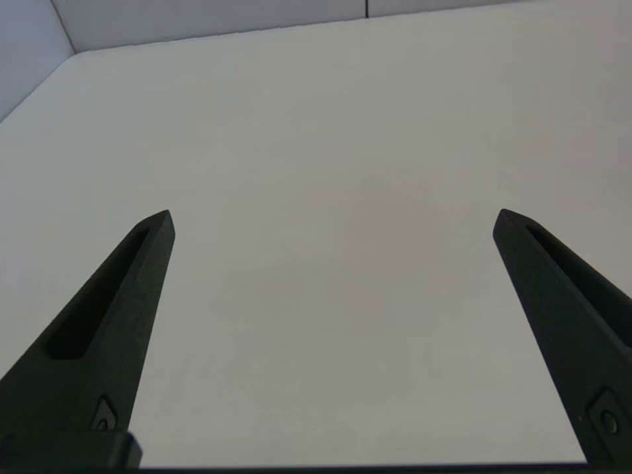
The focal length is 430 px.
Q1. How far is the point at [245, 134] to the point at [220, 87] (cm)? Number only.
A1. 11.4

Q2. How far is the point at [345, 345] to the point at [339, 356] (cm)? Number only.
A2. 0.7

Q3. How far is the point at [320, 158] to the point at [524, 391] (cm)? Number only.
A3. 22.2

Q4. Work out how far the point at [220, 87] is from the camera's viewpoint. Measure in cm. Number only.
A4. 46.5

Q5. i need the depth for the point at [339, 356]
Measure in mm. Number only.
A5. 222

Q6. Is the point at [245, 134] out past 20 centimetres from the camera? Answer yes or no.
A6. yes

